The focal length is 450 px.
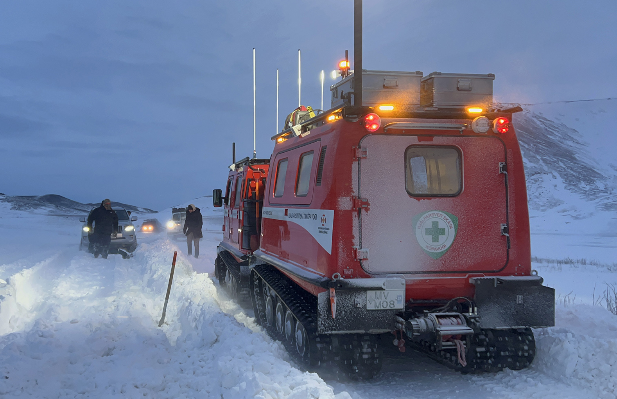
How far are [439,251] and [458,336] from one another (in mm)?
887

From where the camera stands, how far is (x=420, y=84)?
5287 mm

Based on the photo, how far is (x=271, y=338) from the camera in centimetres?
652

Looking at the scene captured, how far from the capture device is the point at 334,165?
4.71 meters

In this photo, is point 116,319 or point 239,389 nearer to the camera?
point 239,389

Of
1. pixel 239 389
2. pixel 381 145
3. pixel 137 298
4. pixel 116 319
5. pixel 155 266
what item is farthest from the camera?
pixel 155 266

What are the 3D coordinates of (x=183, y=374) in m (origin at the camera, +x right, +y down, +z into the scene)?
(-1.24, 1.74, 4.49)

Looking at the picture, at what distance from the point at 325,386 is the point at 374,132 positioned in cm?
254

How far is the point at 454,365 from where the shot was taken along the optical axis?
203 inches

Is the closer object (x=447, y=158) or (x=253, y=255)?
(x=447, y=158)

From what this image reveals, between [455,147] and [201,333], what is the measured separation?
4.00 meters

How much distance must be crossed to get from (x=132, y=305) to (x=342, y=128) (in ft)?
17.6

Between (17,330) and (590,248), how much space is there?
80.3ft

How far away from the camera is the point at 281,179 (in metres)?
6.82

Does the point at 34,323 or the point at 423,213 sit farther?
the point at 34,323

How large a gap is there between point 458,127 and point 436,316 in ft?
6.61

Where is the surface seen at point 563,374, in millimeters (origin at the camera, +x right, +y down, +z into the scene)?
(2654, 1823, 4727)

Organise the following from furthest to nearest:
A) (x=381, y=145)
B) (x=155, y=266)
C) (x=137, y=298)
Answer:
(x=155, y=266) → (x=137, y=298) → (x=381, y=145)

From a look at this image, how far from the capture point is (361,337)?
15.9 feet

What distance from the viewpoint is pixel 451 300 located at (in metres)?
4.73

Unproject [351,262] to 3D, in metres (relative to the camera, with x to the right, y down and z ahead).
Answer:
(0.44, 0.64, 4.62)

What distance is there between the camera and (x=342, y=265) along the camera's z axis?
4.60 meters

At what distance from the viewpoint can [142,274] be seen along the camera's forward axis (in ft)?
41.7
